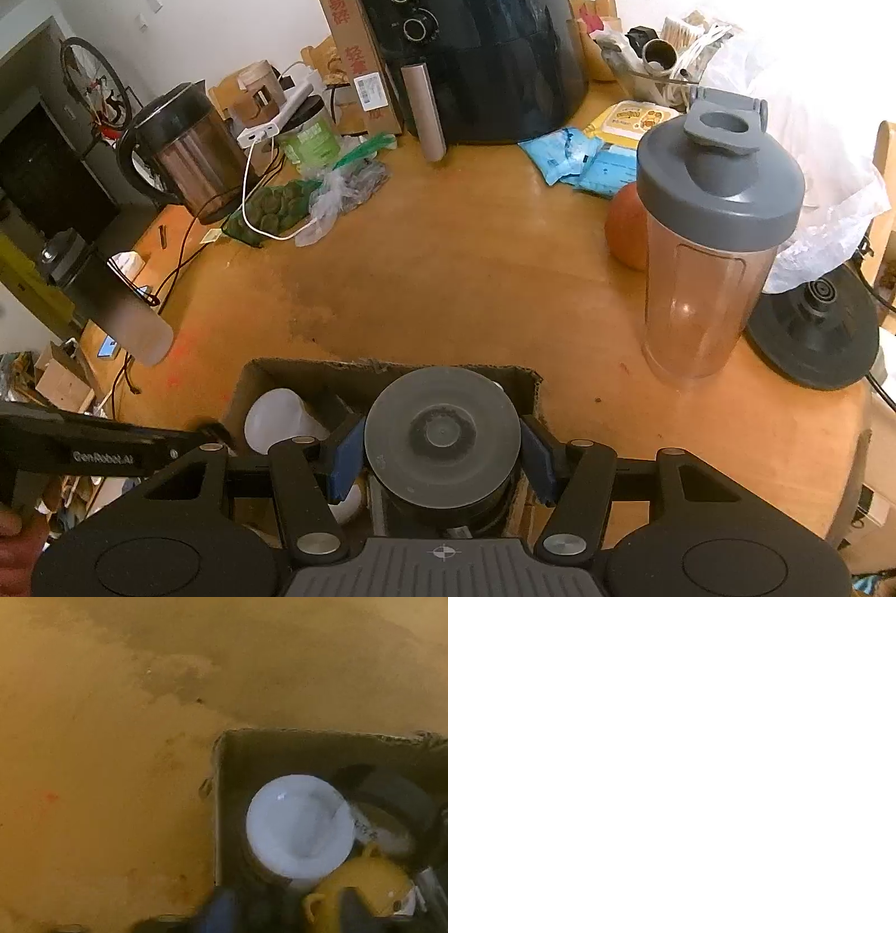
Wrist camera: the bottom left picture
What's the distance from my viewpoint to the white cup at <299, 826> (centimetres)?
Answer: 21.4
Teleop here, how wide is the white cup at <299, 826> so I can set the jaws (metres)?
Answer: 0.053
